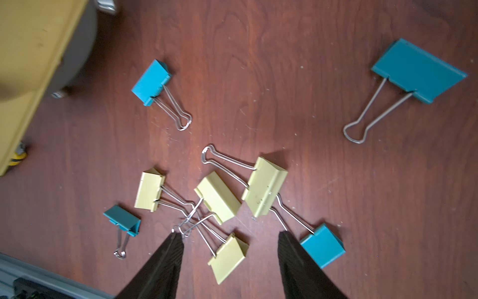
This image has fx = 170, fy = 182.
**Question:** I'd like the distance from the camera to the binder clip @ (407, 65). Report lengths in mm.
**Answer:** 136 mm.

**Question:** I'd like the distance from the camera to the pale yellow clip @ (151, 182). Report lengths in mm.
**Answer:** 222 mm.

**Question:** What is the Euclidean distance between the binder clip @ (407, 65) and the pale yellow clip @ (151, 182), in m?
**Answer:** 0.283 m.

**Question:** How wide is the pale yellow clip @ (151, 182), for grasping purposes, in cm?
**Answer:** 2.9 cm.

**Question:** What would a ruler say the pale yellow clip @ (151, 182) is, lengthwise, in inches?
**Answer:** 2.0 in.

